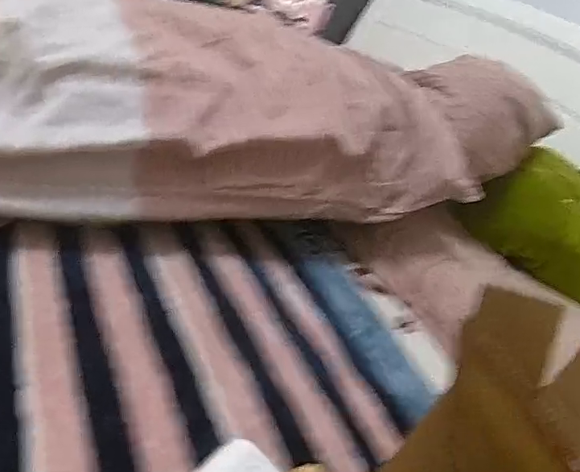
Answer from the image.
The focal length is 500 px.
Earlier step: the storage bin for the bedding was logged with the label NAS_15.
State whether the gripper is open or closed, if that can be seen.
It can't be told from this photo, because the gripper's jaws aren't clearly visible.
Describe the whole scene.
The photo shows a slightly blurry, tilted view of what looks like a bed, with a striped cover in dark, pink and blue. A large pink and white fabric item lies across it, with more pink fabric and a green item to the right. A brown object that looks like cardboard is in the lower right corner.
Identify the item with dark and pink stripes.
It is a striped piece of fabric, which looks like a blanket or bed cover.
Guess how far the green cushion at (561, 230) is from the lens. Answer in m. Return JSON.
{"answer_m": 0.704}
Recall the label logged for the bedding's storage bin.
NAS_15
